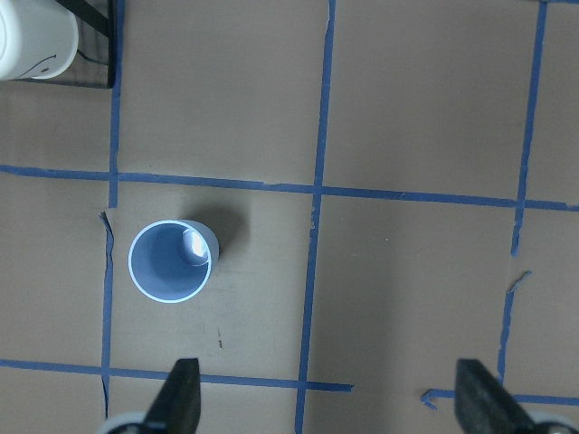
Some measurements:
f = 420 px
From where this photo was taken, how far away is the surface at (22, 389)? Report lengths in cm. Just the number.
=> 51.5
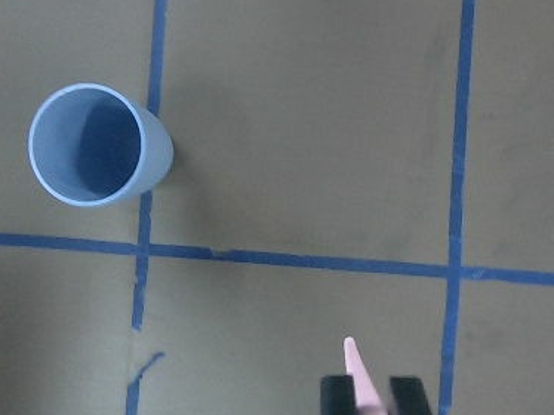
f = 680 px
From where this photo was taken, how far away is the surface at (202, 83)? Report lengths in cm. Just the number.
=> 54.9
